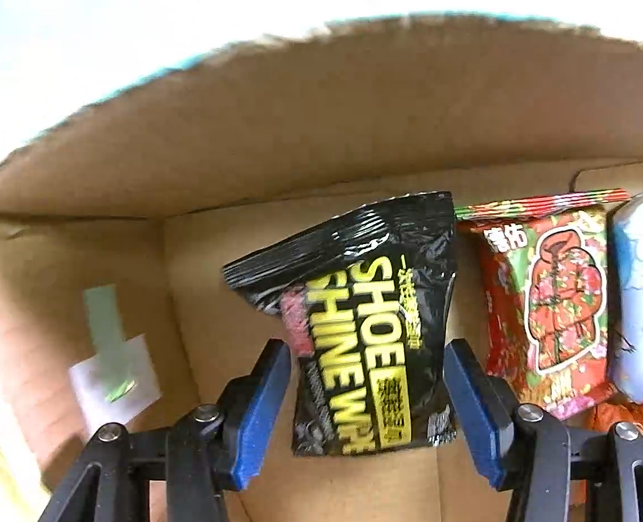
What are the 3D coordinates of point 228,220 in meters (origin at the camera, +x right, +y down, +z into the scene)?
(-0.042, -0.018, 0.150)

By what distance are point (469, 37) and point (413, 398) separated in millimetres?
130

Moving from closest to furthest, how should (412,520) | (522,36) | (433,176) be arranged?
1. (522,36)
2. (433,176)
3. (412,520)

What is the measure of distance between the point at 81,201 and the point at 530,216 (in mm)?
153

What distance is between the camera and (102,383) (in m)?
0.101

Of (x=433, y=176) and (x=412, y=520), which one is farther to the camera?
(x=412, y=520)

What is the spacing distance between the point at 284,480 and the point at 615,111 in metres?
0.220

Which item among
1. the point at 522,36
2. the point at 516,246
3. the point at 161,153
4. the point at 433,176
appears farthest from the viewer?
the point at 433,176

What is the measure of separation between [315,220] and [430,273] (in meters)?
0.054

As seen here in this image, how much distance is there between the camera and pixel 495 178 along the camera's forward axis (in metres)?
0.135

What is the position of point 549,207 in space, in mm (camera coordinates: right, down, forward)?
(86, -21, 110)

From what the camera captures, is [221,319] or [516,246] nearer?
[516,246]

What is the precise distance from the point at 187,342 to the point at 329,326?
8.2 cm

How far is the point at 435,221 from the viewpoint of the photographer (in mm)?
113

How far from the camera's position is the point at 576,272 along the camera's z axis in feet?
0.362

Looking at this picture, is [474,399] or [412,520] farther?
[412,520]

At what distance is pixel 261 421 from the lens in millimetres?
83

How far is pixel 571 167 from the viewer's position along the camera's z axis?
0.129 metres

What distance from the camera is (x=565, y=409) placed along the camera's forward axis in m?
0.119

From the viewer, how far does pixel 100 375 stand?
102mm

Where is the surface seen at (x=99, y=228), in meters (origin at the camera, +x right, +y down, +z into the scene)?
(-0.085, -0.012, 0.111)

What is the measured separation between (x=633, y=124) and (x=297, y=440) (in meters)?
0.196

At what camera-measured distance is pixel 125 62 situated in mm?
41
